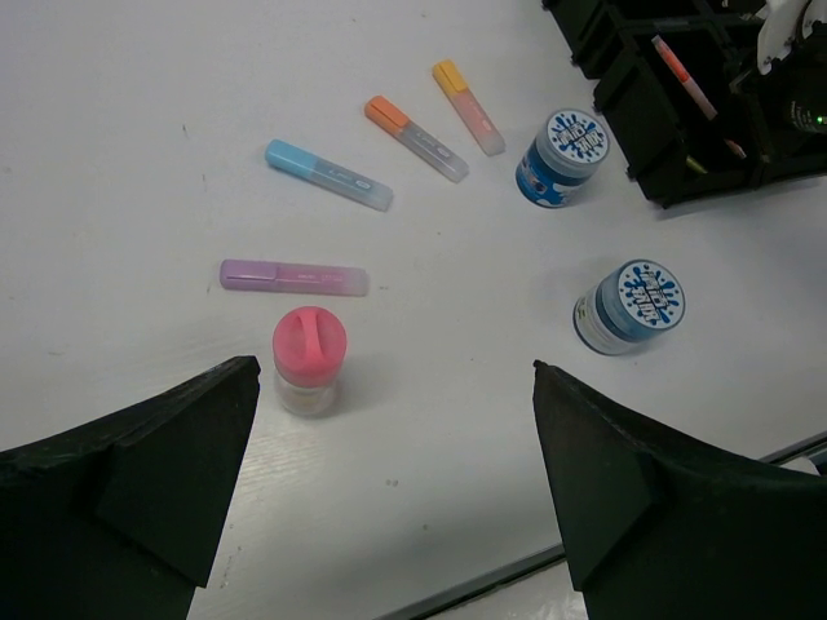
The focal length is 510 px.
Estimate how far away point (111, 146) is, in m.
0.44
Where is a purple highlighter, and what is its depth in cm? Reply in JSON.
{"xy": [239, 274], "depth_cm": 40.3}
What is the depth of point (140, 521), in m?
0.09
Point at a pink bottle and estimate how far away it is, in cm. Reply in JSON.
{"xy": [308, 339], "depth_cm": 27.5}
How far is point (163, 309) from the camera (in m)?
0.40
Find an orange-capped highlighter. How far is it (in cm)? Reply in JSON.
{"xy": [380, 110], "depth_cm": 48.8}
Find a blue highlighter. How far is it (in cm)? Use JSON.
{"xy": [282, 155], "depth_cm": 44.7}
